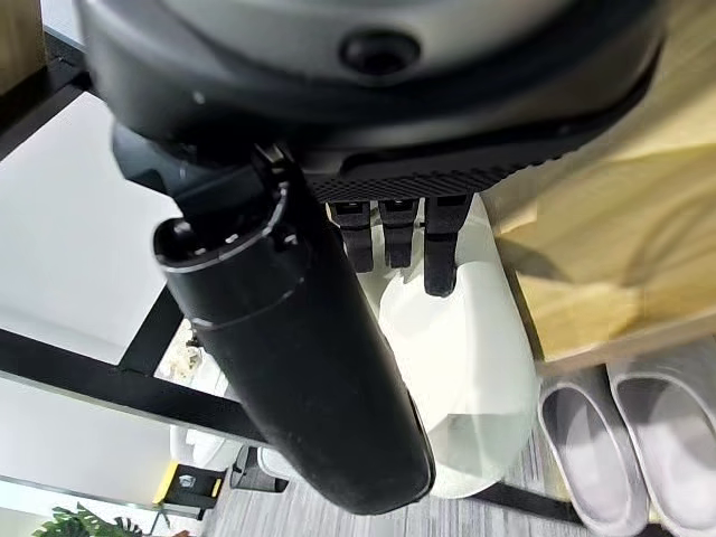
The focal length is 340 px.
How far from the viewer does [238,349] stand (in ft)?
0.198

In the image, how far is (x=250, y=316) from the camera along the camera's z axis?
5.8 cm

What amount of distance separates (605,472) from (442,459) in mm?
316

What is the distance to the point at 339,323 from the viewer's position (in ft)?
0.208

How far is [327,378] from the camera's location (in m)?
0.064

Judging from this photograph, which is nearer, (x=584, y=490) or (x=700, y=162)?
(x=700, y=162)

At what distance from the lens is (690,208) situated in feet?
0.401

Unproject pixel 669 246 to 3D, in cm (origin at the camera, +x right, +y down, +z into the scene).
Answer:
(11.6, -1.2, 12.5)

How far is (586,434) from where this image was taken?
367 mm

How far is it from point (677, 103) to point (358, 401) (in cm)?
17.6

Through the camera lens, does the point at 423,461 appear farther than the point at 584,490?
No

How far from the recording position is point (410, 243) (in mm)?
148

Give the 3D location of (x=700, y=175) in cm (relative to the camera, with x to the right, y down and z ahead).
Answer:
(12.5, -3.7, 12.2)

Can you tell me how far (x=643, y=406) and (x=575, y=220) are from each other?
0.295m

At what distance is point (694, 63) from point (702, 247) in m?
0.082

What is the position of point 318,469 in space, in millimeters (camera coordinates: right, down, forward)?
(-8, 41, 73)

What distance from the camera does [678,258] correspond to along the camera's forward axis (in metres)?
0.121

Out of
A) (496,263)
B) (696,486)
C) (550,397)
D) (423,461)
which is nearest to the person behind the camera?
(423,461)

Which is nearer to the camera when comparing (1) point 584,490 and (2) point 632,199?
(2) point 632,199

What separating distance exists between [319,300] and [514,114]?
0.042 m

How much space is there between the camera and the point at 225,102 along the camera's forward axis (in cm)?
4.7

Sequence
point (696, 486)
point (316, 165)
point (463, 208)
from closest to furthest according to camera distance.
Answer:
point (316, 165) → point (463, 208) → point (696, 486)
